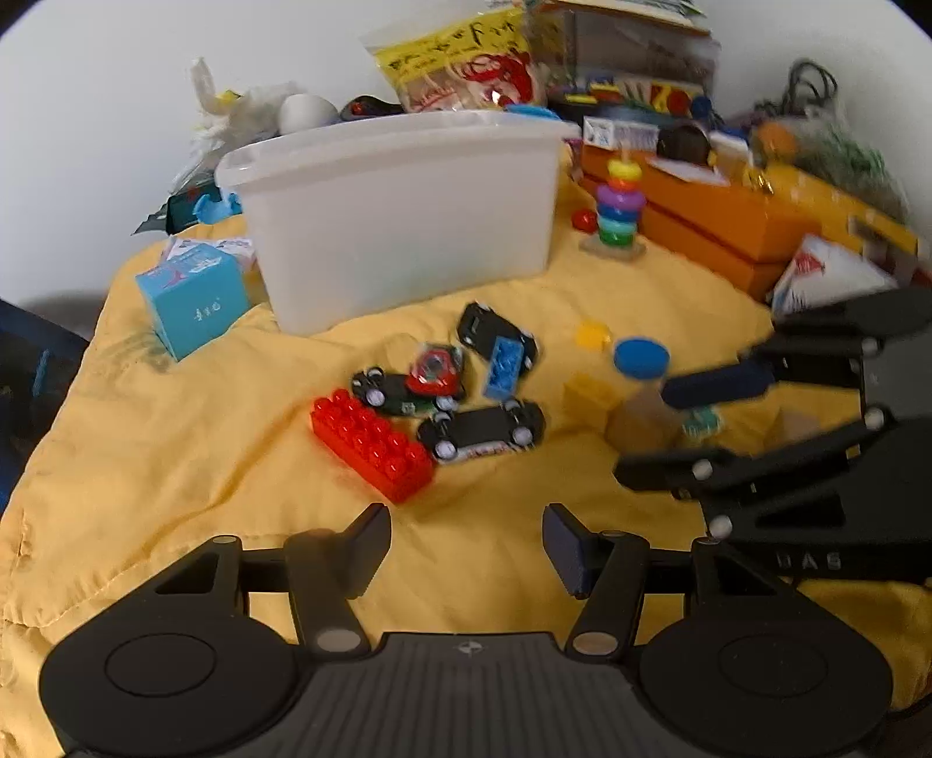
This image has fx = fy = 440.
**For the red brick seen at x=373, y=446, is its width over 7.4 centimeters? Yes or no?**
no

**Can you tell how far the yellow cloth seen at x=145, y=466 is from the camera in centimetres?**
20.5

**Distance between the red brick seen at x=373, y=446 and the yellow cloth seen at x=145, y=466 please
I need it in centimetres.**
14.7

